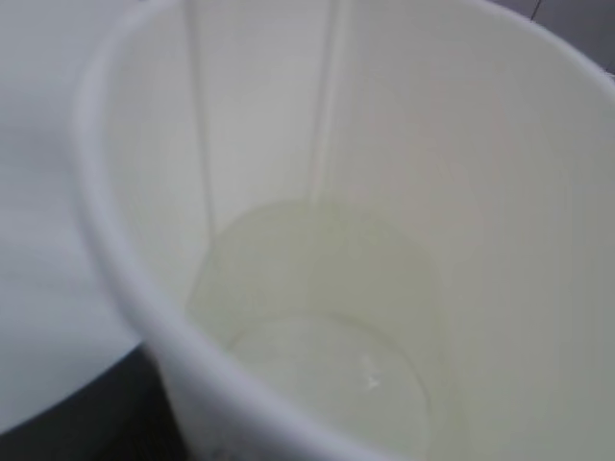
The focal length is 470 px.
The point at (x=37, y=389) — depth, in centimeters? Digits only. 16.8
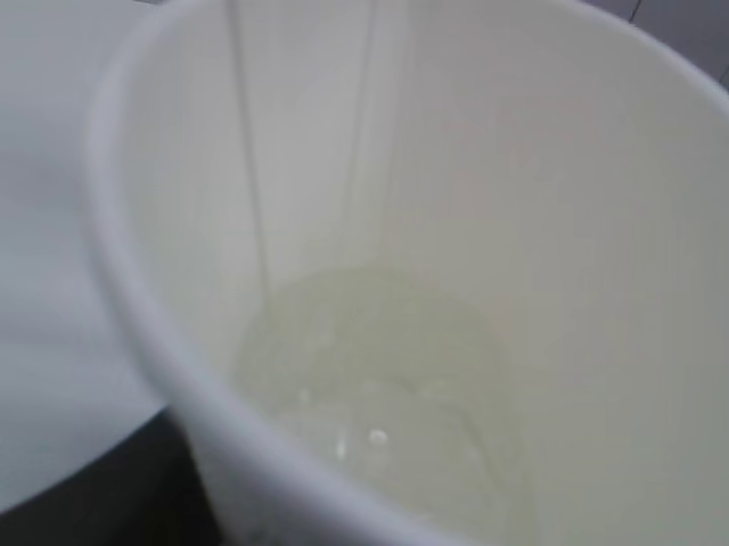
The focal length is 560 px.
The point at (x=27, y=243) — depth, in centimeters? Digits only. 23.0
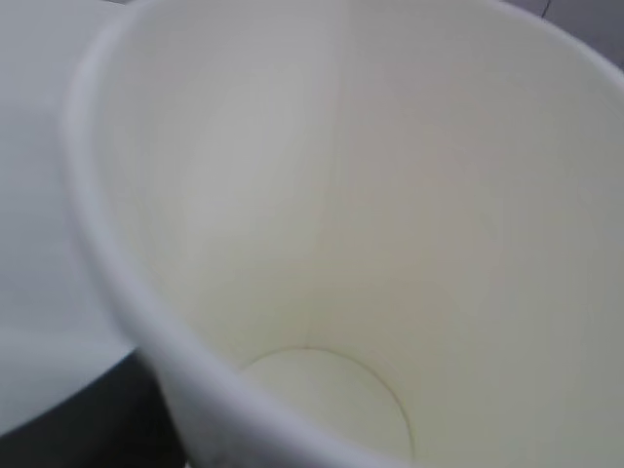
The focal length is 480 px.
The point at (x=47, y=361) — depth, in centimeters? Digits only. 19.9
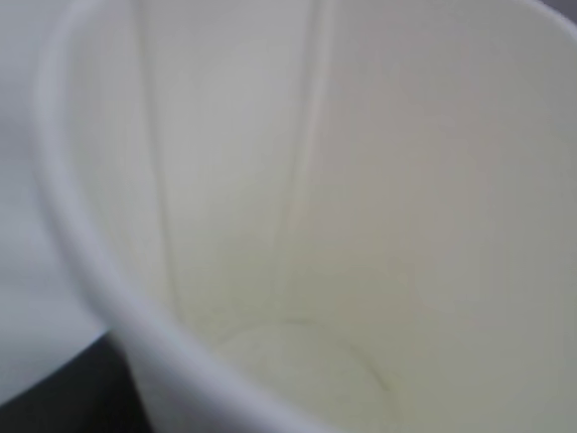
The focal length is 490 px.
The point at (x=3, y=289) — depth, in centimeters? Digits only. 21.7
